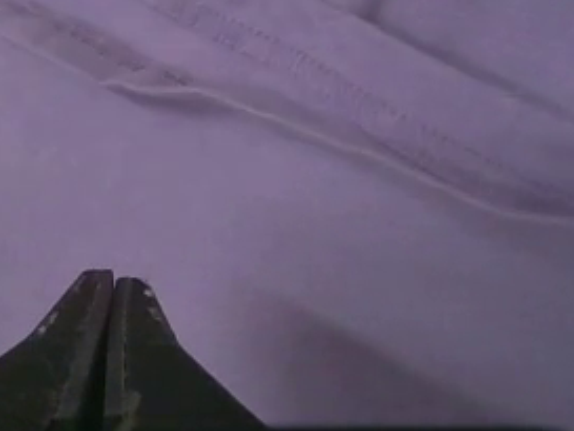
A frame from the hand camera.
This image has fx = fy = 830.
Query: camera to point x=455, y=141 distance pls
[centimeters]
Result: 18.7
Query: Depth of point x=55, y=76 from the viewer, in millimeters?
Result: 237
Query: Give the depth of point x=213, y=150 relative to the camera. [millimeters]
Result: 218
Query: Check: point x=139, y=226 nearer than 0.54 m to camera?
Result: yes
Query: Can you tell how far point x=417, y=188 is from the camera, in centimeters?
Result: 19.4
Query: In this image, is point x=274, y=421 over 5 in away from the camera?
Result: yes
